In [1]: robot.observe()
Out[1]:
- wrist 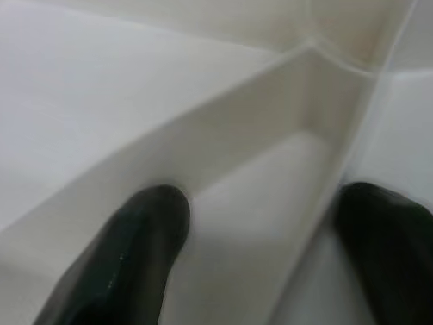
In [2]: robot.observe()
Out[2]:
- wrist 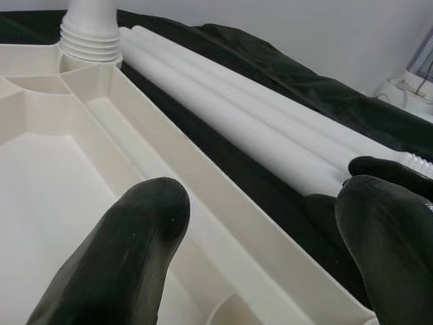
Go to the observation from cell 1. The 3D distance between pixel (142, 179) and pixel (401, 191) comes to 0.075m.
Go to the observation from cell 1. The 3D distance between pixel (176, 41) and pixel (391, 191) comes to 0.097m.
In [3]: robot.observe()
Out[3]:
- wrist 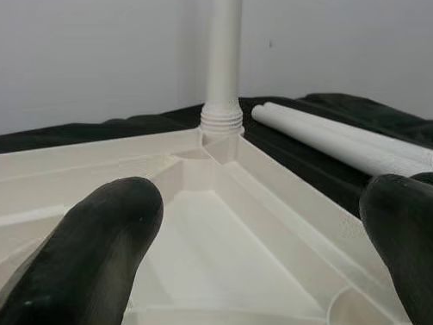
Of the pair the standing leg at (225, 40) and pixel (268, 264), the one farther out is the standing leg at (225, 40).
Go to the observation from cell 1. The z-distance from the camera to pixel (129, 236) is 0.068m.
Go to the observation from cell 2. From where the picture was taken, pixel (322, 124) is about 0.361m away.
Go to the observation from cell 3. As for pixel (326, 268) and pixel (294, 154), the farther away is pixel (294, 154).
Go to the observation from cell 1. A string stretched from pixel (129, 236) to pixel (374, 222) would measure 0.053m.
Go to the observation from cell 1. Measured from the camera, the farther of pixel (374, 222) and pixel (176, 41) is pixel (176, 41).
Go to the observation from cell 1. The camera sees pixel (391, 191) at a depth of 0.081m.
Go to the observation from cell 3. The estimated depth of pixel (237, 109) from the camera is 0.418m.
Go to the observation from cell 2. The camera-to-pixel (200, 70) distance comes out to 0.404m.
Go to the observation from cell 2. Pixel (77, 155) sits 0.290m from the camera.
